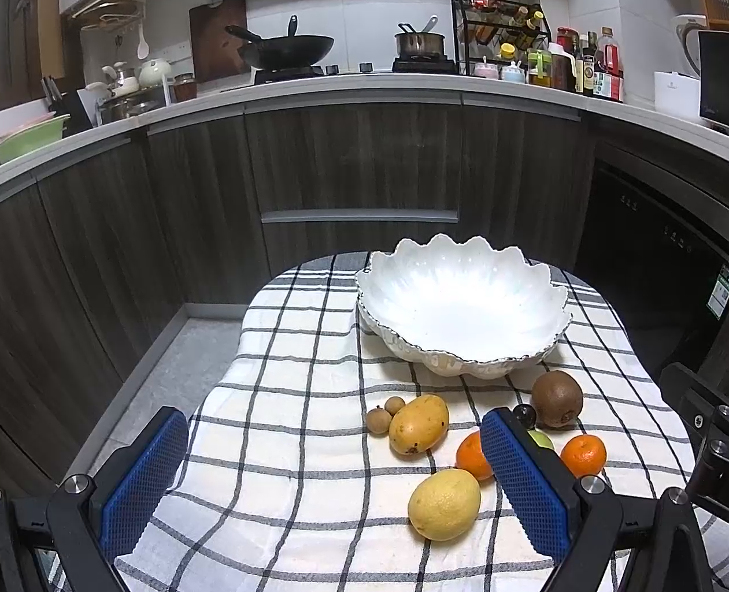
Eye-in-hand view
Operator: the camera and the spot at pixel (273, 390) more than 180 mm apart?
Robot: yep
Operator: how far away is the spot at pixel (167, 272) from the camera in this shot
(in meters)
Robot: 1.128 m
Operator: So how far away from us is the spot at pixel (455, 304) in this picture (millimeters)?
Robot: 510 mm
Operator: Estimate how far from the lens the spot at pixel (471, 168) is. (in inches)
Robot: 35.6 in
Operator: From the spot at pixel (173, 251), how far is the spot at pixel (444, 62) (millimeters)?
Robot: 1111 mm
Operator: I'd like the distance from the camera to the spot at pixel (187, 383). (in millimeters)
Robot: 1023 mm
